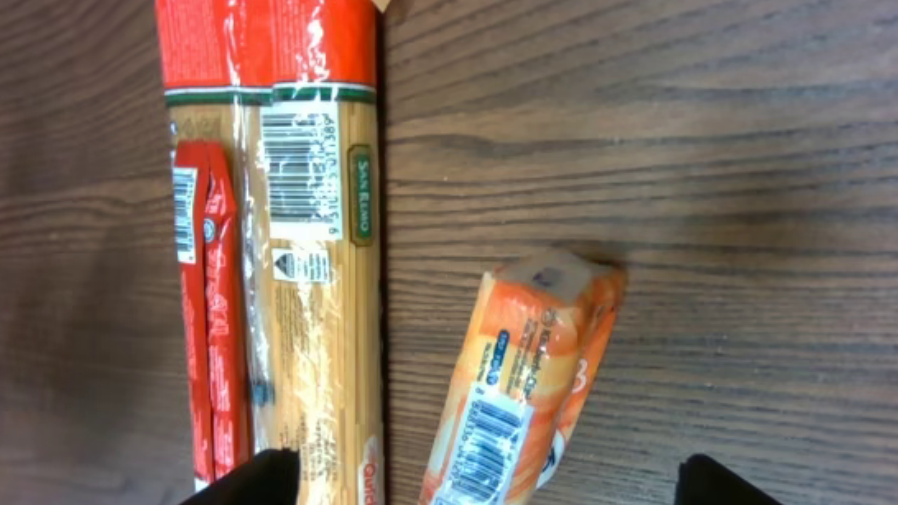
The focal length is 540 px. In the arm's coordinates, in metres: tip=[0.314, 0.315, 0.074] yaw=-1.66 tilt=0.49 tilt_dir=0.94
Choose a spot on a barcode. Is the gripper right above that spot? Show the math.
Barcode: at (185, 173)
Where the gripper would land: (546, 411)
Error right in the picture ≈ -0.135 m
Error up in the picture ≈ 0.054 m
Picture right, in the arm's axes = (cos(yaw), sin(yaw)) = (cos(-1.66), sin(-1.66)) = (-0.089, -0.996)
Picture up, in the arm's axes = (-sin(yaw), cos(yaw)) = (0.996, -0.089)
Move = error right × picture right + error up × picture up = -0.135 × (-0.089, -0.996) + 0.054 × (0.996, -0.089) = (0.066, 0.130) m
Target = tip + move = (0.314, 0.315) + (0.066, 0.130) = (0.380, 0.445) m
Length of the move = √(0.066² + 0.130²) = 0.146 m
Lined up (within 0.02 m)? 0.146 ≥ 0.02, so no
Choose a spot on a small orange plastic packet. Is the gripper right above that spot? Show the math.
Small orange plastic packet: at (550, 296)
Where the gripper would land: (546, 411)
Error right in the picture ≈ 0.000 m
Error up in the picture ≈ 0.027 m
Picture right, in the arm's axes = (cos(yaw), sin(yaw)) = (cos(-1.66), sin(-1.66)) = (-0.089, -0.996)
Picture up, in the arm's axes = (-sin(yaw), cos(yaw)) = (0.996, -0.089)
Move = error right × picture right + error up × picture up = 0.000 × (-0.089, -0.996) + 0.027 × (0.996, -0.089) = (0.027, -0.002) m
Target = tip + move = (0.314, 0.315) + (0.027, -0.002) = (0.341, 0.313) m
Length of the move = √(0.027² + (-0.002)²) = 0.027 m
Lined up (within 0.02 m)? 0.027 ≥ 0.02, so no
